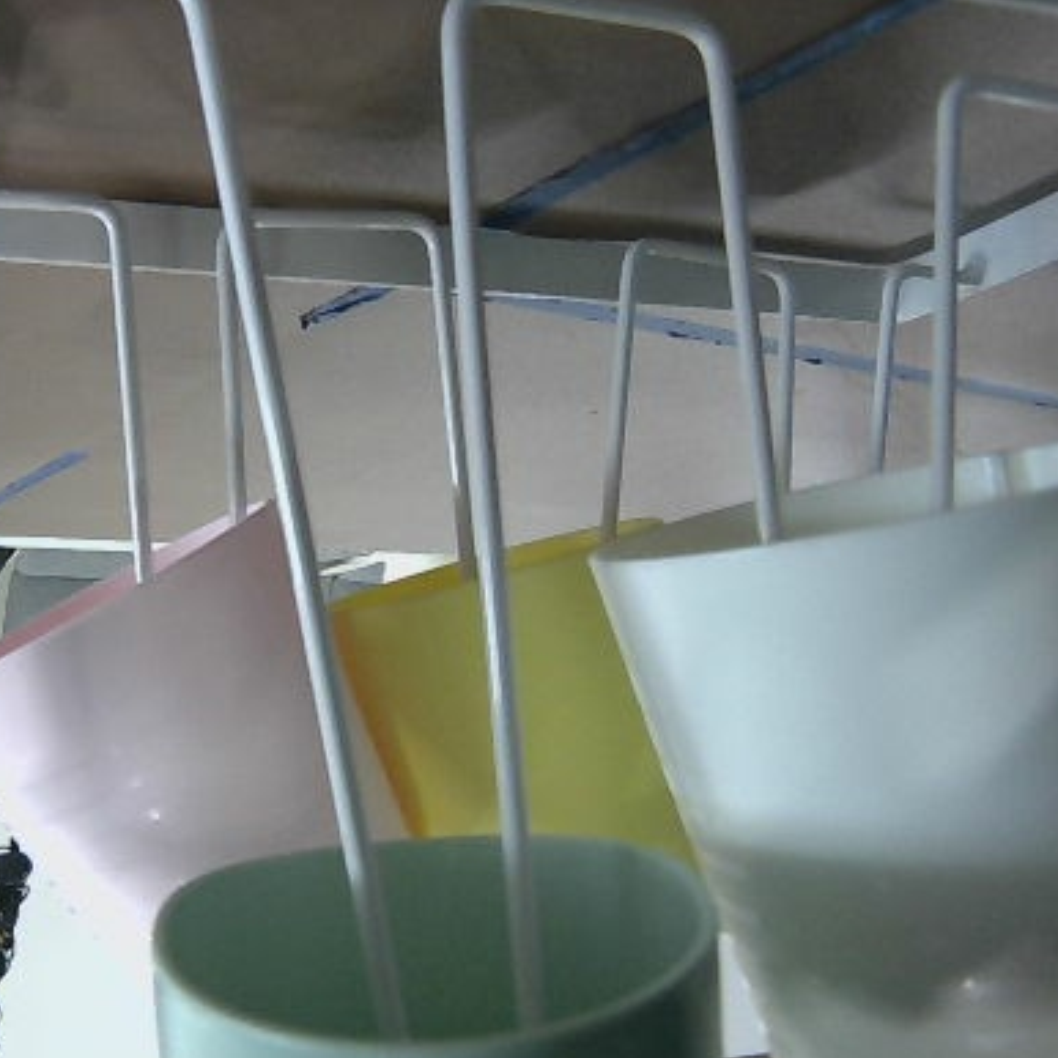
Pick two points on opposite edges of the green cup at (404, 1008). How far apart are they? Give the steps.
Actual size ≈ 5.8 cm
Endpoints: (160, 1008), (716, 1008)
Apparent size = 716 − 160 = 556 px
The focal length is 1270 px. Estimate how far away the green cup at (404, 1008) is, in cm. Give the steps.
Depth = focal length × actual size / apparent size = 1270 × 5.8 / 556 = 13.2 cm
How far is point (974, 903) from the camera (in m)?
0.140
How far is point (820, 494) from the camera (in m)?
0.212
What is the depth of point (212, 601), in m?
0.211
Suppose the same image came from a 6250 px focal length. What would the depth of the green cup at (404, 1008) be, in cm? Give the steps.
Depth = focal length × actual size / apparent size = 6250 × 5.8 / 556 = 65.2 cm
